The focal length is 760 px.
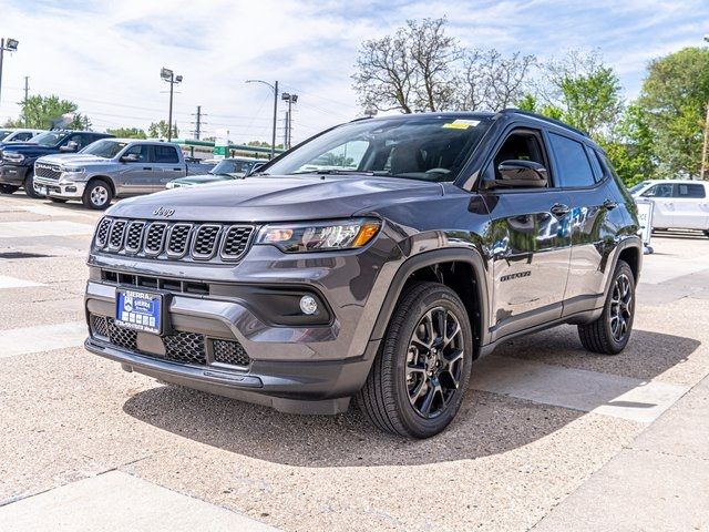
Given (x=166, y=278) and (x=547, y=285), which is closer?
(x=166, y=278)

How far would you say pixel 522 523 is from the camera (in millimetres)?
2904

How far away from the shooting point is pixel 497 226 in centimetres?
421

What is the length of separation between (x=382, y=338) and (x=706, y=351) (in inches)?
157

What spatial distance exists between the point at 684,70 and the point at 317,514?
70981 mm

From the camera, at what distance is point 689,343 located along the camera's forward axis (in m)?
6.71

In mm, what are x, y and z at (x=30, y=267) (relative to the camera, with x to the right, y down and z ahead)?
(-4024, 21, 9438)

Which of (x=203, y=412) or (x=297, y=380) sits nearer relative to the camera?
(x=297, y=380)

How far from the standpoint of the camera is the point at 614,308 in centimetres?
598

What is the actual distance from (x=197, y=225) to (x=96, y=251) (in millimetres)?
796

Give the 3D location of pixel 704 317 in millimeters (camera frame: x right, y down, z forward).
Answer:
(3776, 557, 8211)

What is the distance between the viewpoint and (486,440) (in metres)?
3.84

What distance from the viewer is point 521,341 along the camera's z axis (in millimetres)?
6480

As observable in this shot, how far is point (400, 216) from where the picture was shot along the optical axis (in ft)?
11.7

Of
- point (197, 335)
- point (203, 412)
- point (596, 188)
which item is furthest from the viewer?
point (596, 188)

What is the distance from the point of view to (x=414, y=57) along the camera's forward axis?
161 feet

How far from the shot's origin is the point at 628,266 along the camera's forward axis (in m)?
6.16

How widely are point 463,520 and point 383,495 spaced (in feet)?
1.18

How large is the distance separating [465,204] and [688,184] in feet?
68.8

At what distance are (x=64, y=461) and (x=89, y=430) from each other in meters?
0.43

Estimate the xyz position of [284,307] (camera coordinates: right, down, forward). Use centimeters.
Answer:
(-30, 18, 328)

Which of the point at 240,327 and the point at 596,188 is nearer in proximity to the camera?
the point at 240,327

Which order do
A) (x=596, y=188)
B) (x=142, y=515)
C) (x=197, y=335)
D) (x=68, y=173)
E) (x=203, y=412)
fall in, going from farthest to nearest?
(x=68, y=173)
(x=596, y=188)
(x=203, y=412)
(x=197, y=335)
(x=142, y=515)
